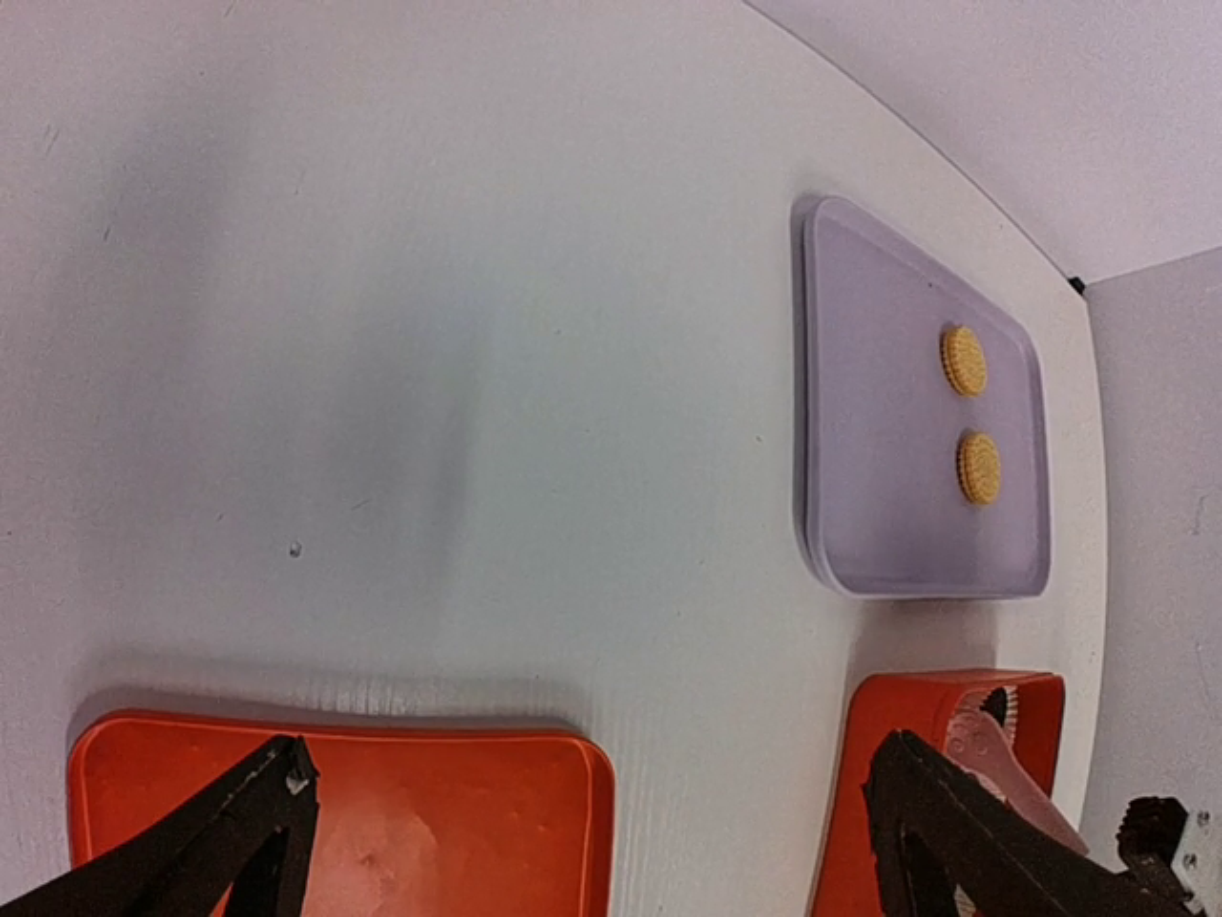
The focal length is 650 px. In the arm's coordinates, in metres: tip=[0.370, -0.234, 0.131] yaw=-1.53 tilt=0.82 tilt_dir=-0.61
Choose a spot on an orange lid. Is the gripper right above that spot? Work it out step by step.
Orange lid: pixel (440, 822)
Going straight down, the gripper lands at: (383, 668)
Offset right in the image ~ 0.018 m
Offset up in the image ~ -0.057 m
Image right, in the arm's axes = (cos(yaw), sin(yaw)) = (cos(-1.53), sin(-1.53)) = (0.041, -0.999)
Image up, in the arm's axes = (-sin(yaw), cos(yaw)) = (0.999, 0.041)
Move = offset right * image right + offset up * image up = 0.018 * (0.041, -0.999) + (-0.057) * (0.999, 0.041) = (-0.056, -0.020) m
Goal = tip + move = (0.370, -0.234) + (-0.056, -0.020) = (0.314, -0.254) m
Length of the move = sqrt((-0.056)**2 + (-0.020)**2) = 0.059 m
Lined up (within 0.02 m)? 0.059 >= 0.02, so no
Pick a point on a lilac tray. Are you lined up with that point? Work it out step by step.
Lilac tray: pixel (892, 530)
Going straight down, the gripper lands at: (383, 668)
Offset right in the image ~ 0.267 m
Offset up in the image ~ 0.050 m
Image right, in the arm's axes = (cos(yaw), sin(yaw)) = (cos(-1.53), sin(-1.53)) = (0.041, -0.999)
Image up, in the arm's axes = (-sin(yaw), cos(yaw)) = (0.999, 0.041)
Move = offset right * image right + offset up * image up = 0.267 * (0.041, -0.999) + 0.050 * (0.999, 0.041) = (0.061, -0.265) m
Goal = tip + move = (0.370, -0.234) + (0.061, -0.265) = (0.431, -0.499) m
Length of the move = sqrt(0.061**2 + (-0.265)**2) = 0.272 m
Lined up (within 0.02 m)? 0.272 >= 0.02, so no
